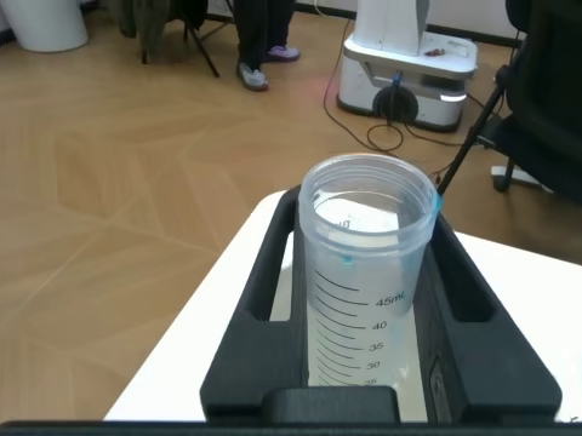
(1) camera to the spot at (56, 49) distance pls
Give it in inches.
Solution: Maybe 85.3 in.
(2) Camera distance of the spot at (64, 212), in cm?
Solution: 130.3 cm, roughly.
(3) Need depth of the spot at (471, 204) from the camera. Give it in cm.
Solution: It's 134.7 cm away.
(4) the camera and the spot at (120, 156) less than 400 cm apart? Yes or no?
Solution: yes
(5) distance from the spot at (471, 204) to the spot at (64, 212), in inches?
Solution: My estimate is 53.6 in.
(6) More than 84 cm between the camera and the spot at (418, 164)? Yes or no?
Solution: yes
